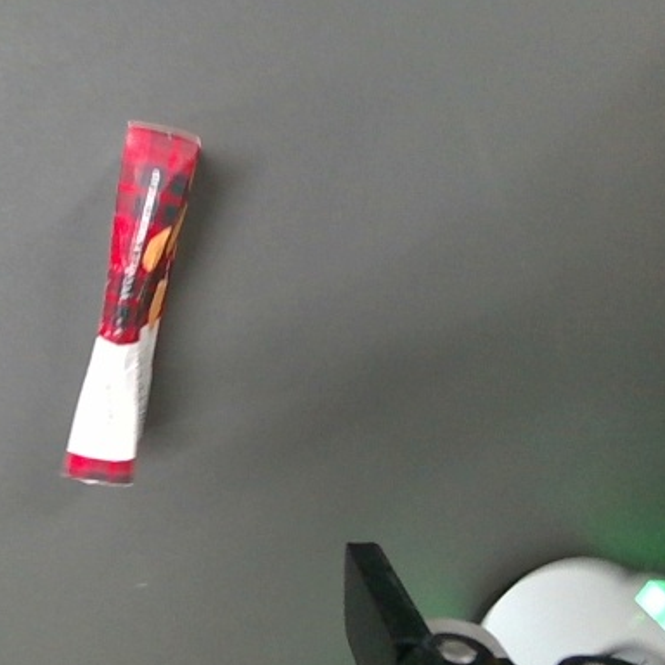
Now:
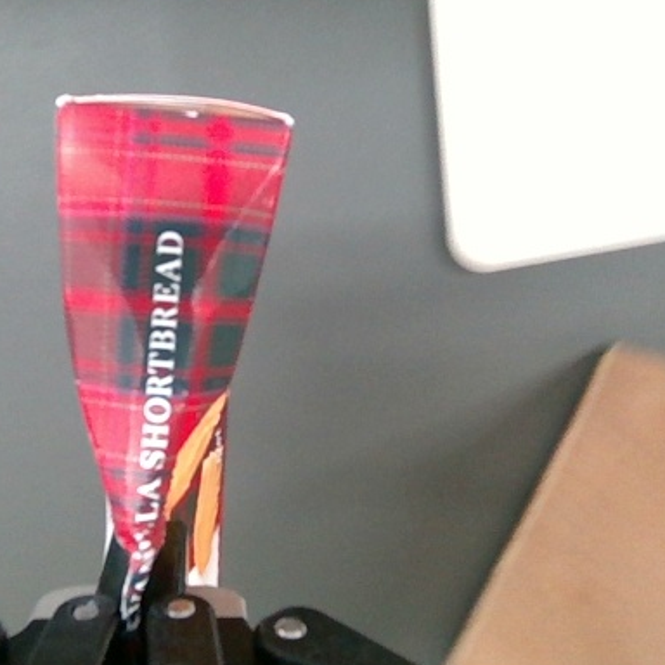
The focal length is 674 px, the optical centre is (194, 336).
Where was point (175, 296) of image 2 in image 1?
moved
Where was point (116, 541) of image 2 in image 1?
on the gripper
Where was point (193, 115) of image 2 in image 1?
moved
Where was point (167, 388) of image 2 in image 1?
moved
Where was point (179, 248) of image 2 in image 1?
moved
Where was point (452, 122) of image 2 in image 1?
out of view
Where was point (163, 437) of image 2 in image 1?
moved
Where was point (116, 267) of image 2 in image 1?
moved
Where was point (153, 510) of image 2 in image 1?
moved
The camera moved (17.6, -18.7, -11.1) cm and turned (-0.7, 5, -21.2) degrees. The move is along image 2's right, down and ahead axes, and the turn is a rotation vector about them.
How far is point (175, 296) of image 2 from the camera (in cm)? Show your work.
Same point in image 1: it moved, so can't triangulate
Depth by eye ≈ 11.4 cm
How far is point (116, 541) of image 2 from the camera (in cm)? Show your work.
Same point in image 1: it moves with the camera, so can't triangulate
Depth by eye ≈ 13.1 cm
